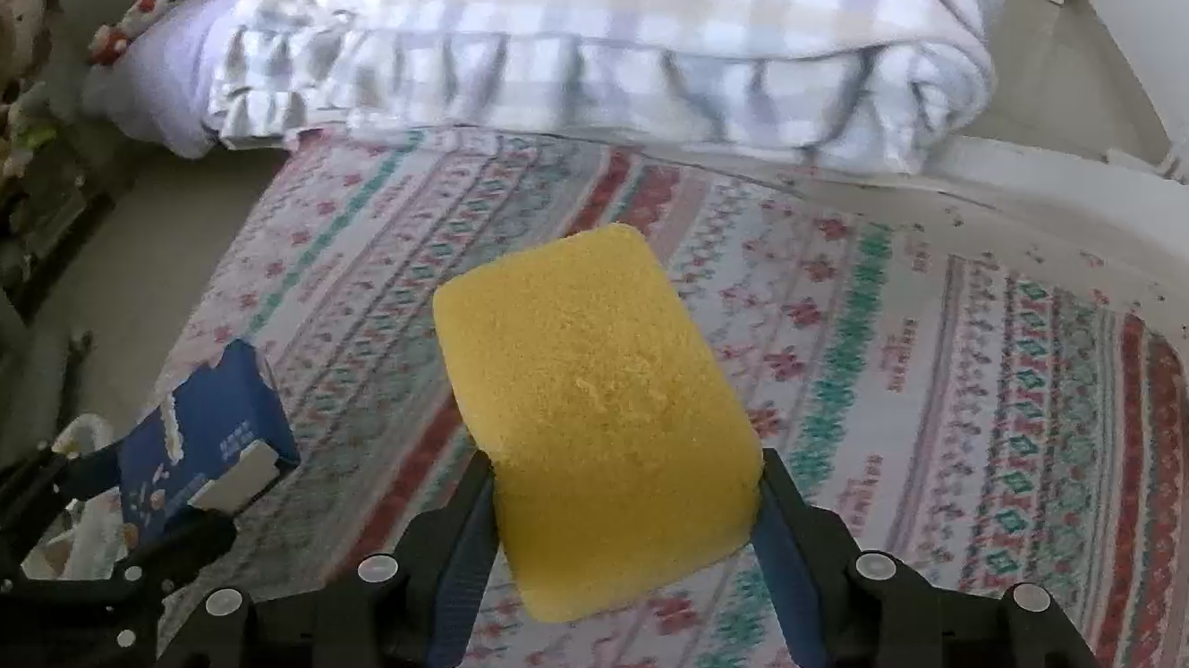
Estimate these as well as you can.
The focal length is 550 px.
Question: check: width of the yellow sponge at column 611, row 426 < 0.082 m?
Answer: Yep.

Question: Tell me how far into the scene the yellow sponge at column 611, row 426 sits, measured from the camera. Tell me briefly.
Answer: Somewhere near 0.112 m.

Question: Need depth of the box at column 218, row 442 from the camera. Tell me briefly.
Answer: I'd say 0.154 m.

Question: Tell me the distance from the viewpoint to the patterned cloth at column 819, row 5. Tell me briefly.
Answer: The patterned cloth at column 819, row 5 sits about 0.197 m away.

